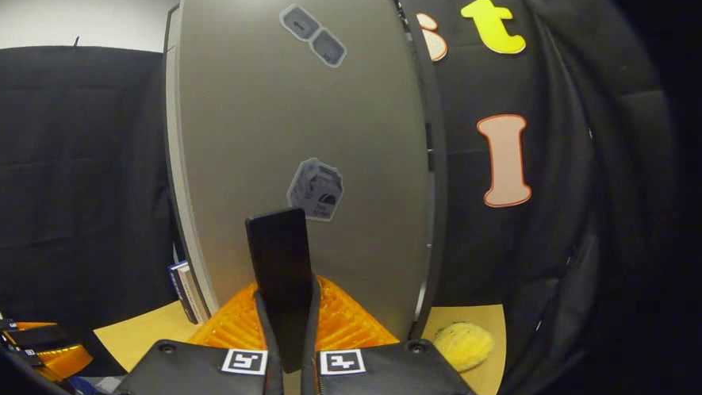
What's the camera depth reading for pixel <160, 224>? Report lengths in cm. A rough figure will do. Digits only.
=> 113
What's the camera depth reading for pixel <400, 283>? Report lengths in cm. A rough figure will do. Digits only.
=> 26
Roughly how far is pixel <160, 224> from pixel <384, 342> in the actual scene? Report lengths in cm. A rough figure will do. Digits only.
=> 149
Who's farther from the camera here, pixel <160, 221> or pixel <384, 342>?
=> pixel <160, 221>
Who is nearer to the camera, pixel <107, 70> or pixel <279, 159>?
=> pixel <279, 159>
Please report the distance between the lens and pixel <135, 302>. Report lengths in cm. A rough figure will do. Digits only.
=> 93
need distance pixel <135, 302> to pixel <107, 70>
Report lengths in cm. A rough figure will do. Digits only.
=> 157
